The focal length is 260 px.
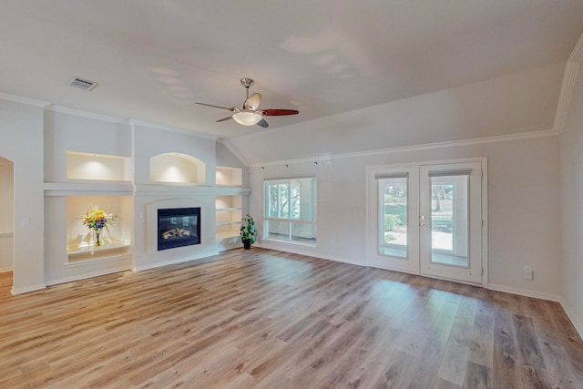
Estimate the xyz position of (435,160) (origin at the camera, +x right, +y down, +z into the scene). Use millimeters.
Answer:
(2716, -634, 4867)

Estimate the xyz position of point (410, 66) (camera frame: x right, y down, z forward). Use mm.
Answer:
(1397, -1510, 3041)

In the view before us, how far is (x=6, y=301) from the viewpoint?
3873 mm

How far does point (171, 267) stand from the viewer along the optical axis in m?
5.67

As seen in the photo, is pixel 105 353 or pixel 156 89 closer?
pixel 105 353

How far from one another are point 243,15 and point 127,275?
5114mm

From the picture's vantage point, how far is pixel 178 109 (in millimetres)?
4633

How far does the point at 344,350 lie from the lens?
267cm

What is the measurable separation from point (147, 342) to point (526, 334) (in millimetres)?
4245

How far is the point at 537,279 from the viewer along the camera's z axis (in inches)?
157

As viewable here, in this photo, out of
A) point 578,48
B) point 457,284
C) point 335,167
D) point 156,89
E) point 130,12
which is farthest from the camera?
point 335,167

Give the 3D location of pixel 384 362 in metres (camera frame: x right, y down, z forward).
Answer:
(0.90, 1.61, 2.48)

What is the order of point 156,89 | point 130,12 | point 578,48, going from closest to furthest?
point 130,12 < point 578,48 < point 156,89

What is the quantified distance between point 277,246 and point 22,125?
5.74 m

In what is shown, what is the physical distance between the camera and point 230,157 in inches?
298

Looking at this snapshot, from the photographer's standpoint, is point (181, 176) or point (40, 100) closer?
point (40, 100)

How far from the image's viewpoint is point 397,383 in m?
2.20

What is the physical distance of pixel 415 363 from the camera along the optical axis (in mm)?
2461

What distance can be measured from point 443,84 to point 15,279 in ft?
23.4

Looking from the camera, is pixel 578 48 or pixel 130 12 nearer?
pixel 130 12

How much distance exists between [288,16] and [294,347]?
3.16m

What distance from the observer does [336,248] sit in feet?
20.4

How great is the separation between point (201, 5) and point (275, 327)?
334 centimetres
